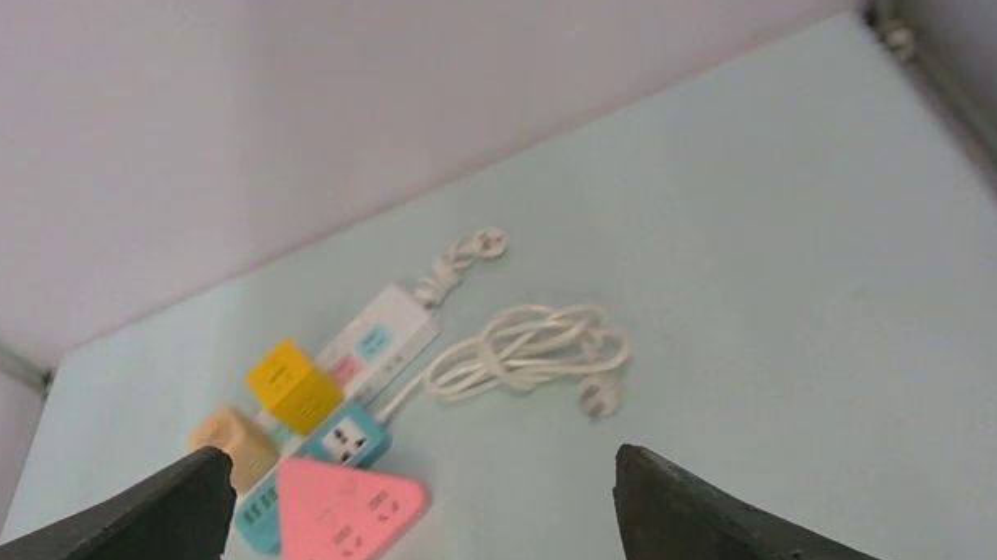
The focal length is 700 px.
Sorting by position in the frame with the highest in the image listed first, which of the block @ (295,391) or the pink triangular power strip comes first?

the block

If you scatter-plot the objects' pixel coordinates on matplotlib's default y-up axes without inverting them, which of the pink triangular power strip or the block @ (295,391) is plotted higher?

the pink triangular power strip

